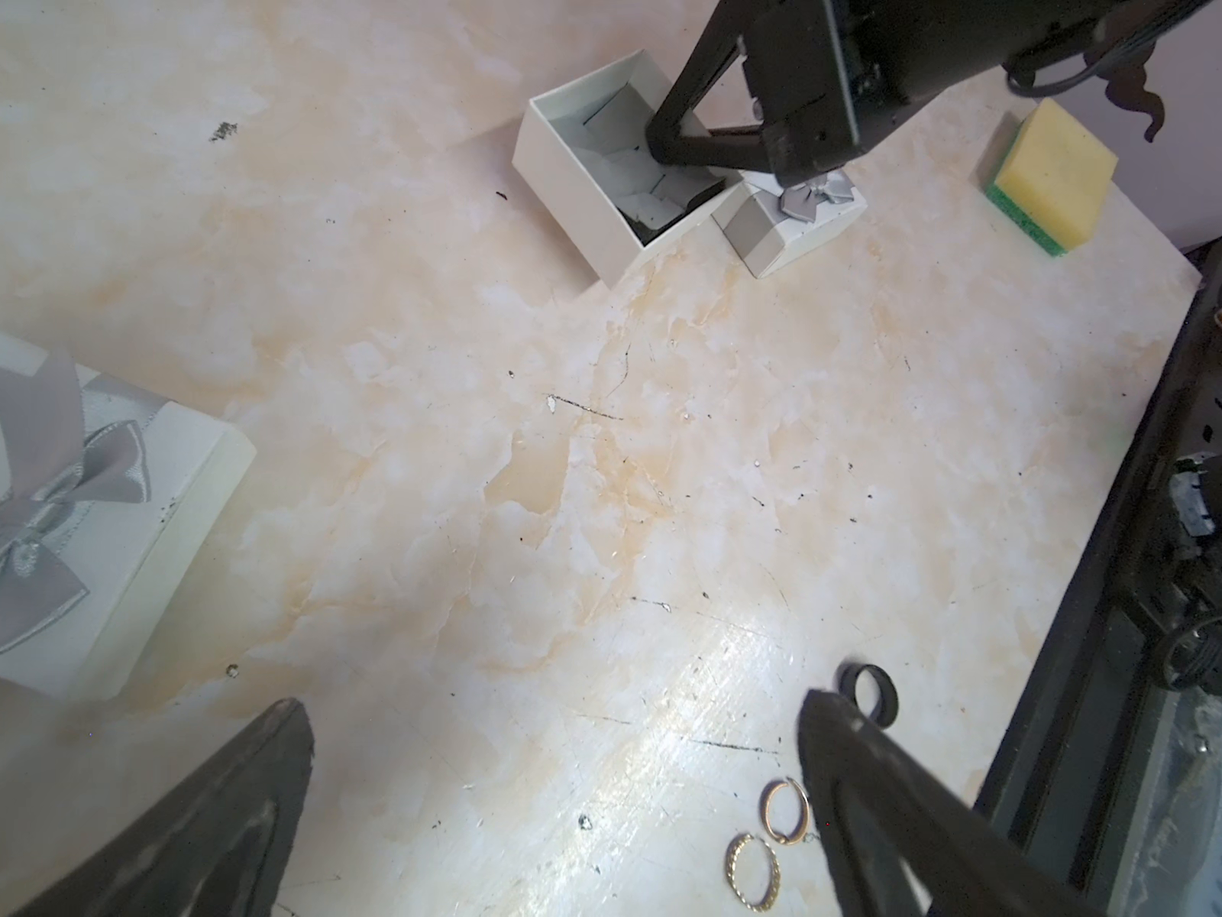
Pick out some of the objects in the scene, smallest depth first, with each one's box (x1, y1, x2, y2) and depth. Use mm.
- black ring: [839, 663, 899, 729]; 215 mm
- open white box: [512, 50, 741, 286]; 222 mm
- small white gift box: [512, 51, 740, 286]; 236 mm
- yellow green sponge: [986, 99, 1117, 256]; 358 mm

